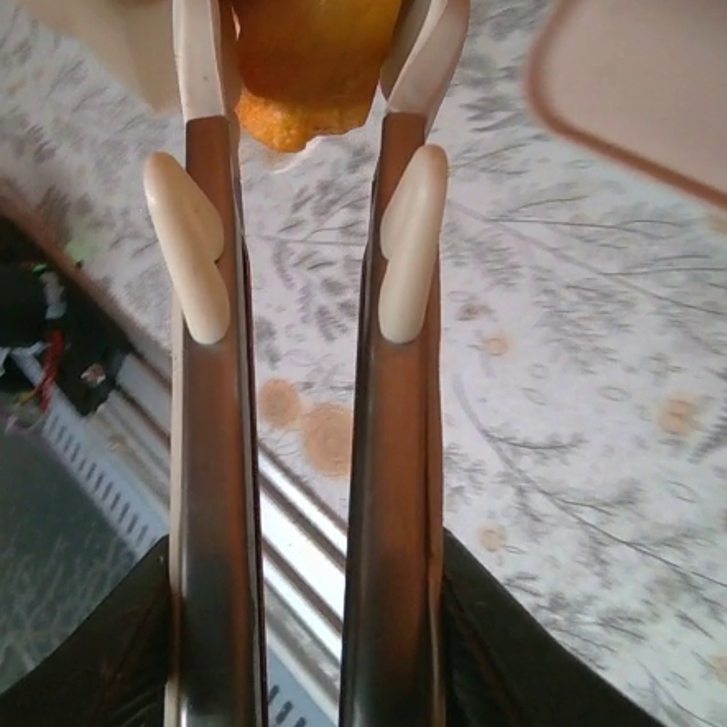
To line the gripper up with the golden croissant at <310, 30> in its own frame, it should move 0.002 m right and 0.071 m up.
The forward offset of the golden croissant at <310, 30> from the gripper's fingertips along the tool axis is 0.061 m.
